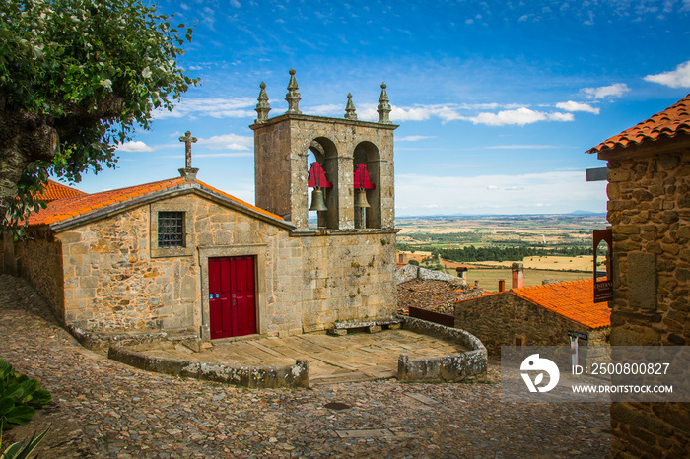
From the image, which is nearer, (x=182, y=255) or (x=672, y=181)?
(x=672, y=181)

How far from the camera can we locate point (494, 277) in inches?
2522

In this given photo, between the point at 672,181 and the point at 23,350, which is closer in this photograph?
the point at 672,181

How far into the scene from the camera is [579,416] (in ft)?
31.6

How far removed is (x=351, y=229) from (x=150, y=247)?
5.29 meters

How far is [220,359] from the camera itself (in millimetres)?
11453

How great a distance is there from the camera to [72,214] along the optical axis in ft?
36.8

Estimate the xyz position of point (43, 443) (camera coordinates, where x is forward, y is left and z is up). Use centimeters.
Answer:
(598, 340, -242)

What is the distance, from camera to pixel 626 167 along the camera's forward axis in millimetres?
7148

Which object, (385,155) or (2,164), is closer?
(2,164)

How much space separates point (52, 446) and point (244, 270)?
7.70 metres

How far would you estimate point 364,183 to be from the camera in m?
15.4

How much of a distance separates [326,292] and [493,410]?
604 centimetres

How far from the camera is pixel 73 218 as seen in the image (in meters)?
11.0

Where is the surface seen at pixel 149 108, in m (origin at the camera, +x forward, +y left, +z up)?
(7.78, 2.88, 1.77)

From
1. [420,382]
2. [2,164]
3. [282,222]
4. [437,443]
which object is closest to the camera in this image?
[2,164]

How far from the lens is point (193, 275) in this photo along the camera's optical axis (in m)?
12.6

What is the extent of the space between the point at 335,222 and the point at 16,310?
320 inches

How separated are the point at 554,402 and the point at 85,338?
9.49 metres

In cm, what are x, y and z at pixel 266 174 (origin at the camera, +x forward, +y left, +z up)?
(1480, 219, 153)

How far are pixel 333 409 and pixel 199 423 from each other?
7.20 ft

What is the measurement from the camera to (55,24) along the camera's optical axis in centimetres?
656

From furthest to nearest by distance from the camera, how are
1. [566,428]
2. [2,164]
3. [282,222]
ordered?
[282,222] > [566,428] > [2,164]
